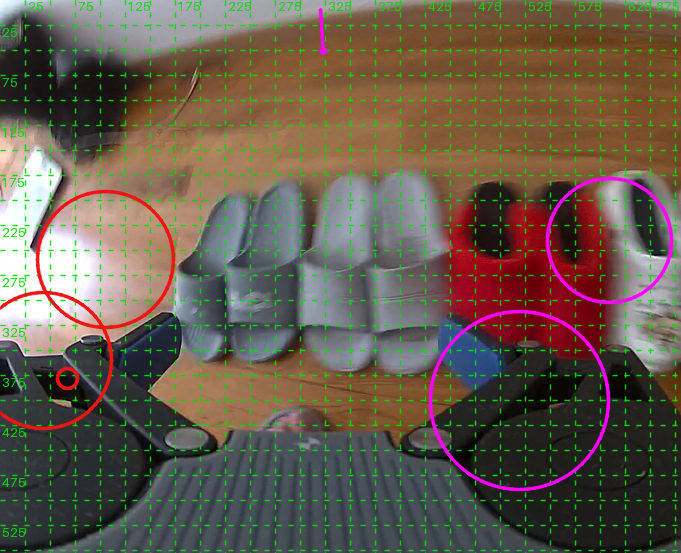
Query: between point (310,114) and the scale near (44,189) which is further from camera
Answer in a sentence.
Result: Depth comparison of point (310,114) and the scale near (44,189): the farther is the scale near (44,189).
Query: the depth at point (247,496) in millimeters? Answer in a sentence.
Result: Along the camera's viewing axis, point (247,496) is 48 mm out.
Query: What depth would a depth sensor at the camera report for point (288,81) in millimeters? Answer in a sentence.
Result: In this image, the depth of point (288,81) is roughly 658 mm.
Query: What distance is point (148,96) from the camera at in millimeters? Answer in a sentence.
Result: From the lens, point (148,96) is about 807 mm away.
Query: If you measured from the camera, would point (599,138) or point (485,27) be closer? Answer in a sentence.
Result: In this photo, of point (599,138) and point (485,27), the one closer to the camera is point (599,138).
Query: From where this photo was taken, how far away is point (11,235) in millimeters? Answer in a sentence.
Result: The image puts point (11,235) at a depth of 880 mm.
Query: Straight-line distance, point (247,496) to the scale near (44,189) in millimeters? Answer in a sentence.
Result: The straight-line distance between point (247,496) and the scale near (44,189) is 1149 mm.
